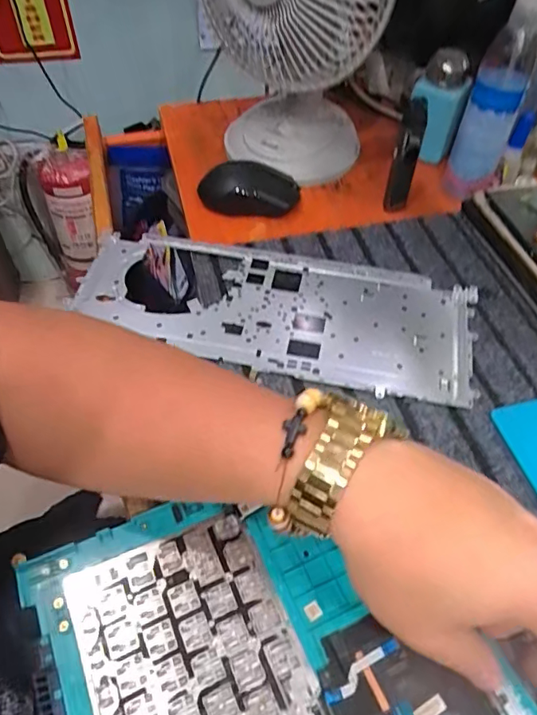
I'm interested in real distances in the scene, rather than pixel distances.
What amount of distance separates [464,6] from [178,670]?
2.349 feet

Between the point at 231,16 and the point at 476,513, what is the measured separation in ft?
1.91

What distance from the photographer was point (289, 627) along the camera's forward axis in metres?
0.29

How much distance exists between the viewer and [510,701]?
269mm

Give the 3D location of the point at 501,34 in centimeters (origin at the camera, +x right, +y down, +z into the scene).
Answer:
(20.9, -29.0, 46.5)

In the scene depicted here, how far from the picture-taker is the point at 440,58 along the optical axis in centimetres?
54.2

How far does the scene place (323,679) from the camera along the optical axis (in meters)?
0.28

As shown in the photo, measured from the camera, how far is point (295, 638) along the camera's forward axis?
0.947ft

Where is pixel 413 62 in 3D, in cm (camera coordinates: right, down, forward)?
(19.0, -38.8, 68.2)

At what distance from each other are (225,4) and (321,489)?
55.8 centimetres

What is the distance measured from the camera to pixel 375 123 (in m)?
0.65

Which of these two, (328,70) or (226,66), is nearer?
(328,70)

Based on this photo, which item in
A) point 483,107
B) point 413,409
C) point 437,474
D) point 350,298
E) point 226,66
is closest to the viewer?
point 437,474

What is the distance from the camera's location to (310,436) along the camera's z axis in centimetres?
24.0

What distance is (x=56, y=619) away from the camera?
11.47 inches

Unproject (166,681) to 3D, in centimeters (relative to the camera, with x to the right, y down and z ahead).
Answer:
(-5.4, 17.1, 27.3)

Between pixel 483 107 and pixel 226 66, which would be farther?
pixel 226 66

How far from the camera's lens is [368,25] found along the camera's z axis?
0.47 m

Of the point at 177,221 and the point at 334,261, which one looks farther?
the point at 177,221

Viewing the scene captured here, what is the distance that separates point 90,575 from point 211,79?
0.67 m

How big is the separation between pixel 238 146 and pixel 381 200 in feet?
0.65

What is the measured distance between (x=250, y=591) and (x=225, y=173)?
0.40 m

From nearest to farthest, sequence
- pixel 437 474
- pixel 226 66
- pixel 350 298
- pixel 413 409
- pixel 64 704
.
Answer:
pixel 437 474 < pixel 64 704 < pixel 413 409 < pixel 350 298 < pixel 226 66
